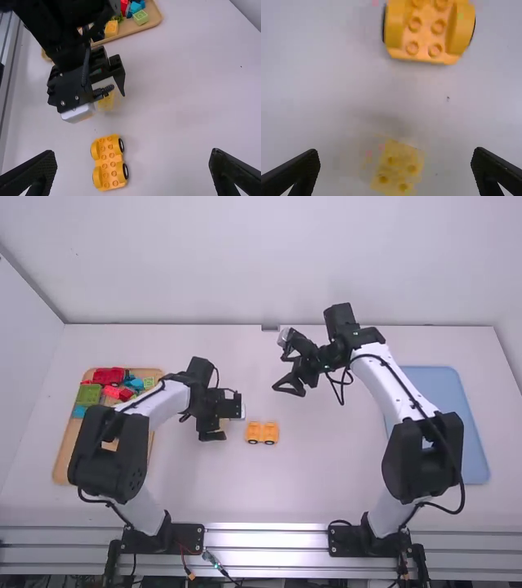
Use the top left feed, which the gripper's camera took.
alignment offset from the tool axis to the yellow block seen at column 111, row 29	Left 5.7 cm, then up 5.4 cm.
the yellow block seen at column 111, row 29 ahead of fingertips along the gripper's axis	42.1 cm.
